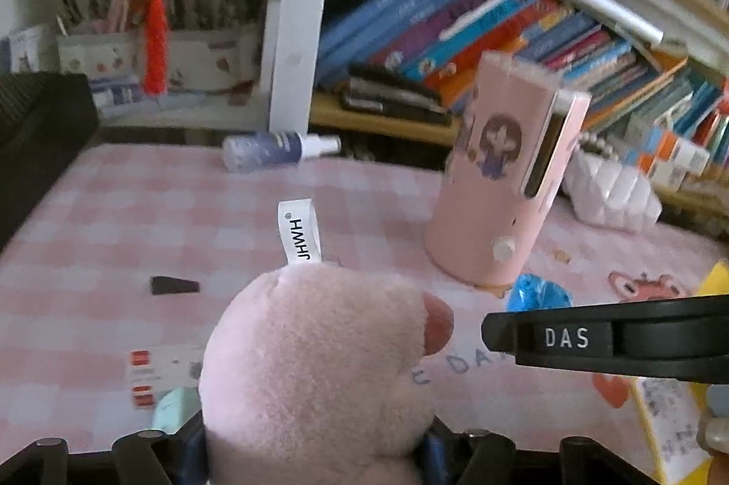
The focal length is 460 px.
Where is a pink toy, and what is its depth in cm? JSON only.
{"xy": [316, 414], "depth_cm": 10.9}
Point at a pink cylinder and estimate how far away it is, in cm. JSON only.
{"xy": [519, 132], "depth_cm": 26.1}
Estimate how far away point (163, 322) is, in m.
0.274
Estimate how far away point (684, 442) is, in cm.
21.2
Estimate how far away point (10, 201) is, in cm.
30.9
